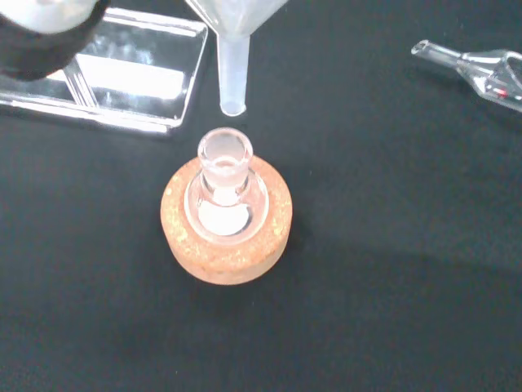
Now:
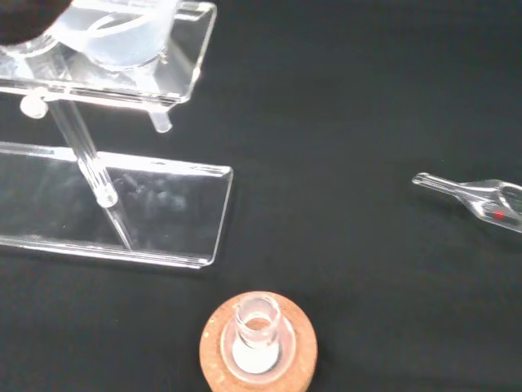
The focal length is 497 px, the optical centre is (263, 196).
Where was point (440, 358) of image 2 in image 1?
[424, 235]
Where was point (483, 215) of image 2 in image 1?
[485, 92]
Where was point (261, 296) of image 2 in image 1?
[230, 131]
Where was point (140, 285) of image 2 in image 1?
[97, 143]
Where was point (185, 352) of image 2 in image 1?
[145, 214]
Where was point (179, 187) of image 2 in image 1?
[145, 41]
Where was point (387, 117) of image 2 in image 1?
out of view
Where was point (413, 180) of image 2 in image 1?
[412, 50]
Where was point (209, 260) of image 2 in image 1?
[176, 122]
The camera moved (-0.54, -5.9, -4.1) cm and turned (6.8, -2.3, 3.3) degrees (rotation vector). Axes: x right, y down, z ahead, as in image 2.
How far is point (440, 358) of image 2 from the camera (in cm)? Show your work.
Same point in image 1: (424, 235)
Lens distortion: small
Without the rotation = (424, 235) rotated by (-6.8, 2.3, -3.3) degrees = (453, 286)
Shift in y = 286 − 358 = -72 px
Pixels from centre = 286 − 196 = 90 px
Depth = (focal length × move down − pixels from centre × move ahead) / shift = (497 × (-5.9) − 90 × (-4.1)) / (-72) = (-2932.3 − (-369)) / (-72) = -2563.3 / (-72) = 35.6 cm
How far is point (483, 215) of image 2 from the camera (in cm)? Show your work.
Same point in image 1: (485, 92)
Lens distortion: small
Without the rotation = (485, 92) rotated by (-6.8, 2.3, -3.3) degrees = (500, 138)
Shift in y = 138 − 215 = -77 px
Pixels from centre = 138 − 196 = -58 px
Depth = (focal length × move down − pixels from centre × move ahead) / shift = (497 × (-5.9) − (-58) × (-4.1)) / (-77) = (-2932.3 − 237.8) / (-77) = -3170.1 / (-77) = 41.2 cm
